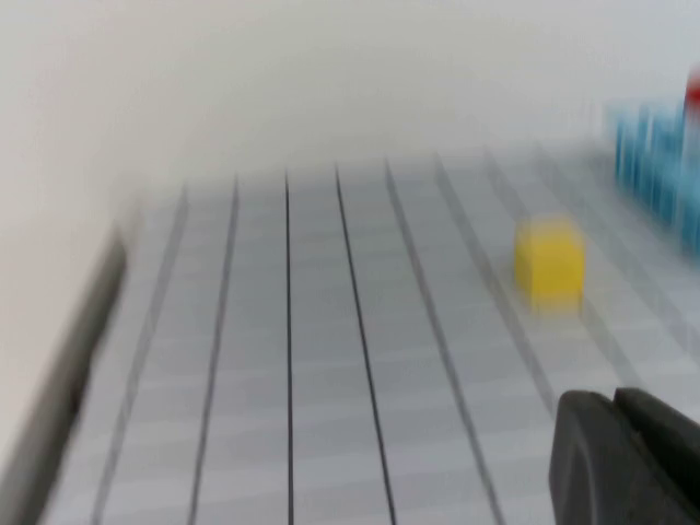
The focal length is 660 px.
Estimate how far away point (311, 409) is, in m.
0.386
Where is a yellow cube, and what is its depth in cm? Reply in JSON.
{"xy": [549, 259], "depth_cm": 44.2}
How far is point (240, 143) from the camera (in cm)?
64.8
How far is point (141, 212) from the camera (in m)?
0.677
